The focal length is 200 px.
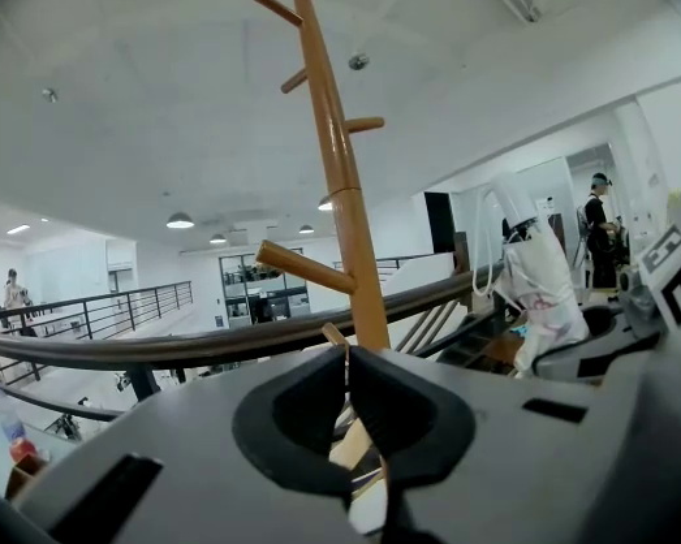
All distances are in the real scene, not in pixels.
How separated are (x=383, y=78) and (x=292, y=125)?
5.408 ft

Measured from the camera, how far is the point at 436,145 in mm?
2607

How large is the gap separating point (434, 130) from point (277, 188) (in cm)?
381.1

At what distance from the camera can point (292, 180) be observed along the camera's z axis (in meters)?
4.427

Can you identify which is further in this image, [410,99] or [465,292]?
[410,99]

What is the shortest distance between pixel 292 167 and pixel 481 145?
11.853 ft

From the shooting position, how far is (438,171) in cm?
278.9

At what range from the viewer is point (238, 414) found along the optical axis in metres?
0.048

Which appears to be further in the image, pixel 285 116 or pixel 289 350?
pixel 285 116

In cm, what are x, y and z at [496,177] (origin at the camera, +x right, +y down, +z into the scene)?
(16.8, -9.8, 16.2)

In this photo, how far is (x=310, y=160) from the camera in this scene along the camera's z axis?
378.0 centimetres

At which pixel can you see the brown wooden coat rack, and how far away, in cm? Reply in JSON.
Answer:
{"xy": [345, 203], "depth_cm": 17.3}

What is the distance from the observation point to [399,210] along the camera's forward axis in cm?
434.4

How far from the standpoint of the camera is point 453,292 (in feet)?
2.210

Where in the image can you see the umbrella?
(534, 273)

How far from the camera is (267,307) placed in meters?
6.433

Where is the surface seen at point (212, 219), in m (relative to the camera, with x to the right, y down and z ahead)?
(-3.962, -1.557, 5.335)

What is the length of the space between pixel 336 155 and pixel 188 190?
17.335 feet

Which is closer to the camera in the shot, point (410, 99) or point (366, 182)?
point (410, 99)
